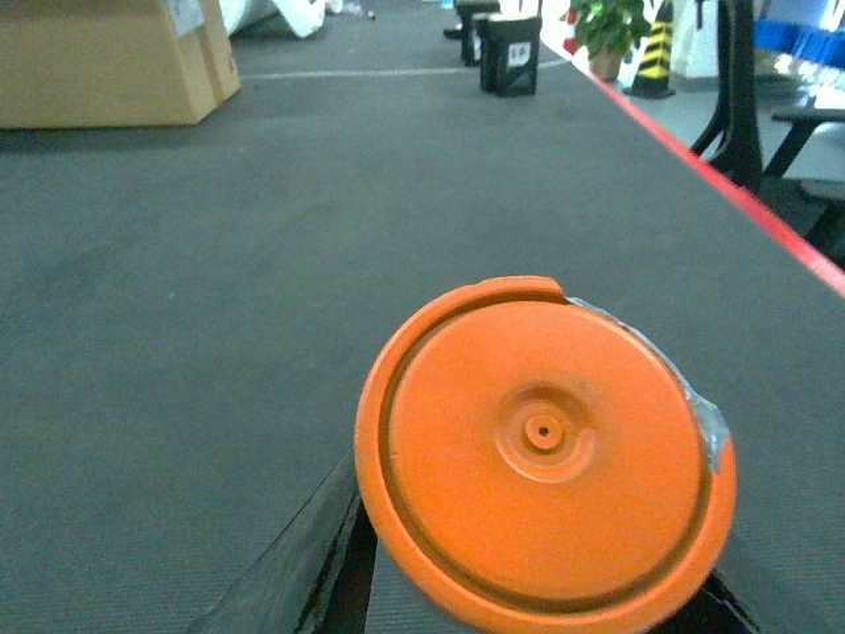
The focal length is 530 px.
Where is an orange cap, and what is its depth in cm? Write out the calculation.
Pixel: (544, 456)
Edge pixels: (371, 367), (709, 574)
Size in the image = sqrt((709 - 371)**2 + (574 - 367)**2) = 396 px
Real size ~ 4.7 cm
Depth = focal length * real size / size in the image = 530 * 4.7 / 396 = 6.3 cm
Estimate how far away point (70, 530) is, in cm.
30.8
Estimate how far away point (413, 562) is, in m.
0.06
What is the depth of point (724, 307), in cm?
47.2
